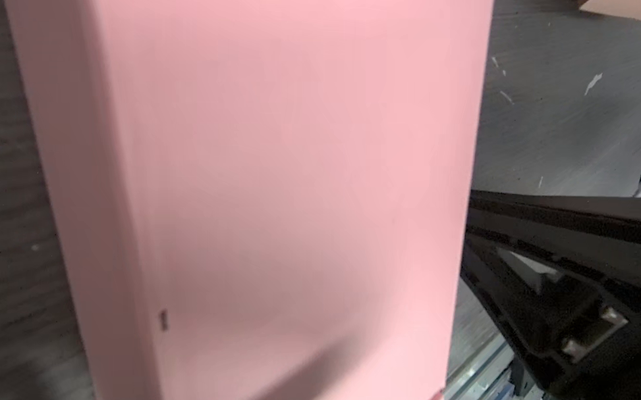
Q1. For this image, determine the depth of the surface at (229, 392). Give it in cm.
A1. Around 8.2 centimeters.

Q2. Answer this for the image: the surface at (610, 150) closer to the camera than the surface at (296, 219)?
A2. No.

Q3. What is the distance between the surface at (8, 153) and the surface at (229, 392), measured point to point, in cm?
A3. Around 6.1 centimeters.

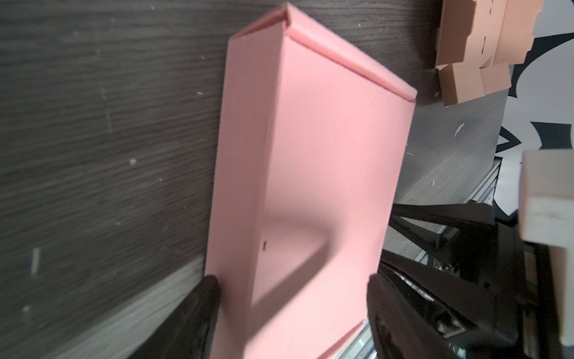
Q4. For this image, determine the depth of the surface at (287, 264). Give it in cm.
A4. Around 9.1 centimeters.

Q5. Answer this for the image: the surface at (154, 102) closer to the camera than the surface at (393, 92)?
A5. Yes.

Q6. What is the distance between the surface at (206, 247) and the surface at (32, 203), measured point to point, in cm?
A6. Around 6.4 centimeters.

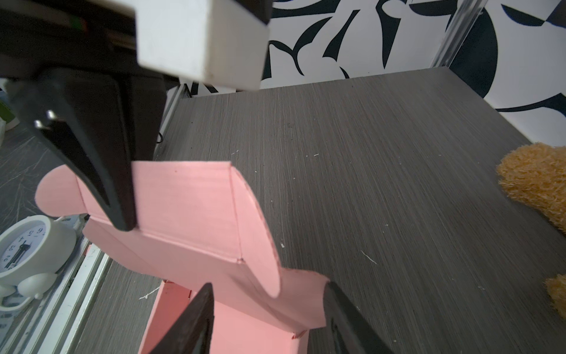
Q7. For this image, determine the depth of the surface at (415, 335). Give it in cm.
A7. Around 21.5 centimeters.

Q8. Answer this for the image: the surface at (85, 51) closer to the camera than the surface at (394, 271)?
A8. Yes.

Q9. What is the distance between the surface at (268, 185) and the surface at (157, 100), measured point to point, in cm?
A9. Around 25.3 centimeters.

